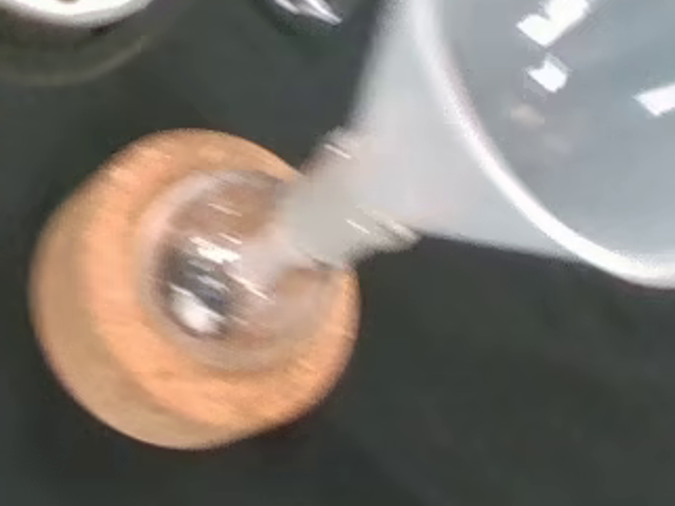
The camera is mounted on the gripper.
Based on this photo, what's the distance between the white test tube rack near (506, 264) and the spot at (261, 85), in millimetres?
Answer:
white test tube rack not visible
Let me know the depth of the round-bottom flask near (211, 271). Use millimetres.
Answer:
310 mm
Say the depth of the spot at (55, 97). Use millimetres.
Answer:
339 mm
